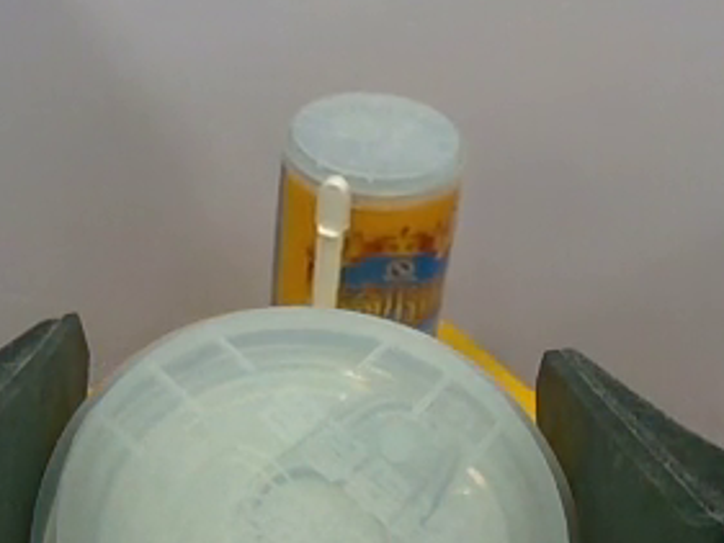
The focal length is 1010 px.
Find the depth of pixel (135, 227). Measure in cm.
Approx. 62.6 cm
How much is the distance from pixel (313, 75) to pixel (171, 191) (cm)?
Approx. 11.9 cm
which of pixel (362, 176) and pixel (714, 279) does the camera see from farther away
Pixel (714, 279)
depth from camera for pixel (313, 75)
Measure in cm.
Approx. 55.5 cm
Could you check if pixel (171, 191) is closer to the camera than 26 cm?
No
